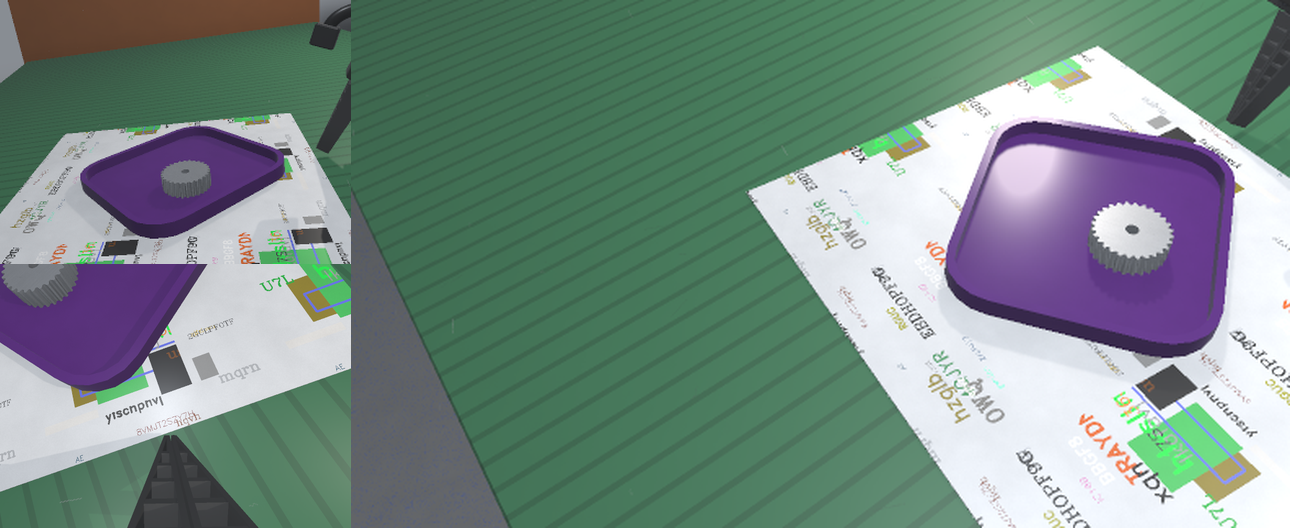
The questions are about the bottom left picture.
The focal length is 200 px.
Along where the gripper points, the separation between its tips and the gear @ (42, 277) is 5.3 cm.
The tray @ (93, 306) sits 12.3 cm from the gripper's fingertips.
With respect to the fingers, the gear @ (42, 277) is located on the left.
